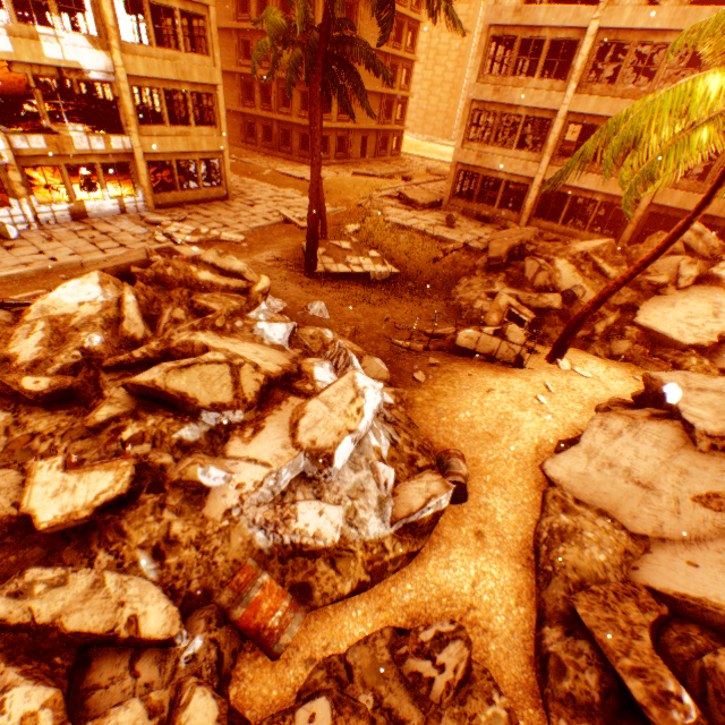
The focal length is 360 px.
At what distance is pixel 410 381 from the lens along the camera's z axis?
9273 mm

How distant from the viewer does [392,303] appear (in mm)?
13445

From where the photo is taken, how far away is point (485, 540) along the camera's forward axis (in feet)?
19.5

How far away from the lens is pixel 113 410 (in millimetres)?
5578

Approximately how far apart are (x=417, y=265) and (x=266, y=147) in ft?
95.7

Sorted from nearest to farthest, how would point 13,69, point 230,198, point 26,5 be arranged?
point 13,69 → point 230,198 → point 26,5

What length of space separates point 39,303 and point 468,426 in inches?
392

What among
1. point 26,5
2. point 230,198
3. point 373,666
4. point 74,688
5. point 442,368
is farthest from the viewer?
point 26,5

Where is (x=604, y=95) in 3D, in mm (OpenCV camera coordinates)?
(11040, -12177, 16547)

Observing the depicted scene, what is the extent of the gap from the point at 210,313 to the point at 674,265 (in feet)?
58.6

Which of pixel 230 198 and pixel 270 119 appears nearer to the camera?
pixel 230 198

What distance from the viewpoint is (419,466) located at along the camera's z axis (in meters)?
6.64

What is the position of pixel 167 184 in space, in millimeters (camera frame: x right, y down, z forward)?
(-10899, -9951, 20219)

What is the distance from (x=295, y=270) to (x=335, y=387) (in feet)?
31.9

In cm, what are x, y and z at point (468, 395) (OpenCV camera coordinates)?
(252, 80, 863)

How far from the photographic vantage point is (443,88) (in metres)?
59.9

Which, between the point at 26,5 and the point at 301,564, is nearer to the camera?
the point at 301,564

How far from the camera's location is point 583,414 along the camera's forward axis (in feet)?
28.5

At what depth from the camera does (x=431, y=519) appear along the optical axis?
529 centimetres

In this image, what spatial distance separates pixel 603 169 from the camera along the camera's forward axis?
7.82 metres

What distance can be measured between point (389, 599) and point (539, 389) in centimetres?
648

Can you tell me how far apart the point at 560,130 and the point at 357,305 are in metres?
14.7

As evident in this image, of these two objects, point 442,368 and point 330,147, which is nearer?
point 442,368
